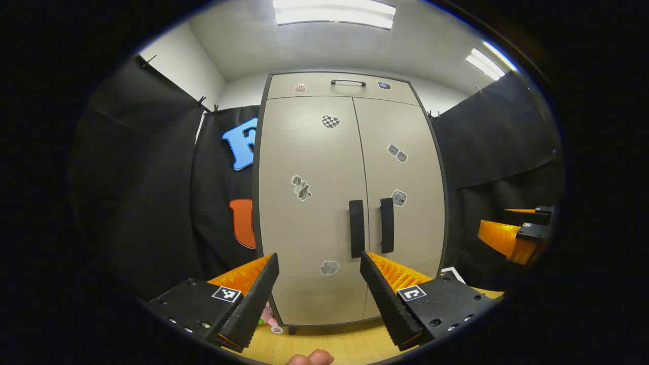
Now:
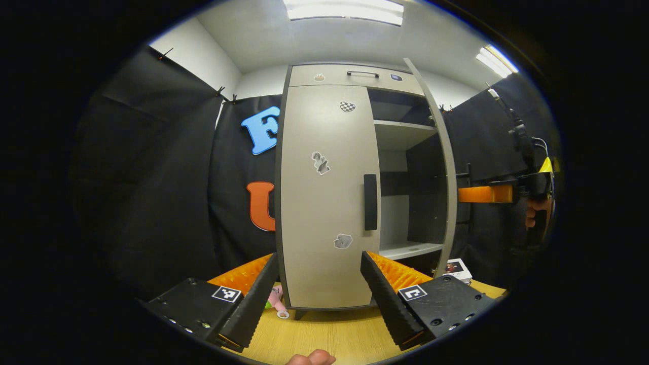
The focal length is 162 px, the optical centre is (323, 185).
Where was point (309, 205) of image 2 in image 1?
[290, 232]
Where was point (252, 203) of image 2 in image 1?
[235, 221]
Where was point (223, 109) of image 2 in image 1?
[204, 120]
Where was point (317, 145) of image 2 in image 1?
[297, 166]
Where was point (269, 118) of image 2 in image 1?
[251, 131]
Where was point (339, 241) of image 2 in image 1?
[326, 268]
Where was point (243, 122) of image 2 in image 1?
[224, 135]
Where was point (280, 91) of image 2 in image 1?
[259, 103]
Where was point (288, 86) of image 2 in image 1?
[266, 99]
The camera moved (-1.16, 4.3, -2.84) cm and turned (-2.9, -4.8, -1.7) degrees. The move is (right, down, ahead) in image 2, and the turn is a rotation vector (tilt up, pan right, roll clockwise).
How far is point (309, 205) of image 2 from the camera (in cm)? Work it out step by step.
Same point in image 1: (290, 232)
Lens distortion: too large to triangulate
Estimated depth ≈ 36.2 cm
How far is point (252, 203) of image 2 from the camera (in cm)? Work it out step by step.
Same point in image 1: (235, 221)
Lens distortion: too large to triangulate
Estimated depth ≈ 69.8 cm
